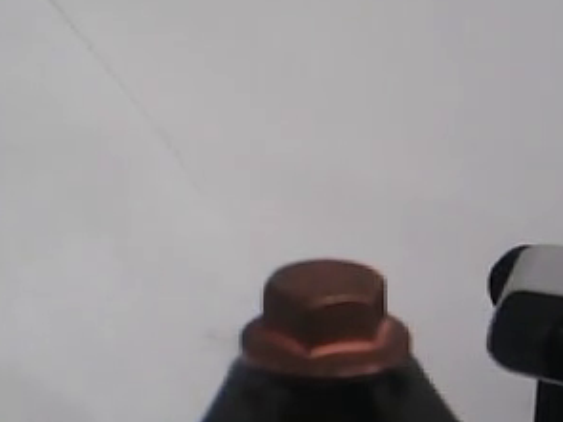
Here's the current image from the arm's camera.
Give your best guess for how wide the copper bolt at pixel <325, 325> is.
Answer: 0.016 m
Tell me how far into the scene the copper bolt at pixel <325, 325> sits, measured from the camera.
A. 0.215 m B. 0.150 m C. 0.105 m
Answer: C
